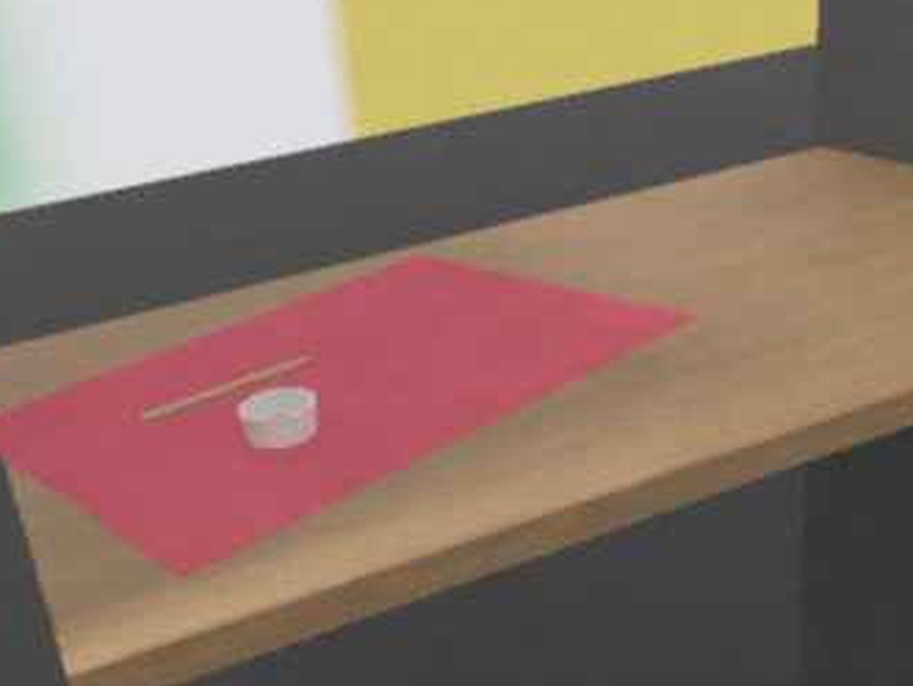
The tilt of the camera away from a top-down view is 69°.
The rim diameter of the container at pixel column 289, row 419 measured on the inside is 4.9 cm.
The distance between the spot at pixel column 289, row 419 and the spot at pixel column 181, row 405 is 12.4 cm.
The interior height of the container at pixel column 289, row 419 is 1.8 cm.
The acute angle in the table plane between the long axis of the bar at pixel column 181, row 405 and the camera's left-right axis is 38°.
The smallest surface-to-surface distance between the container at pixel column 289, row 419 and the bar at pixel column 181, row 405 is 6.8 cm.
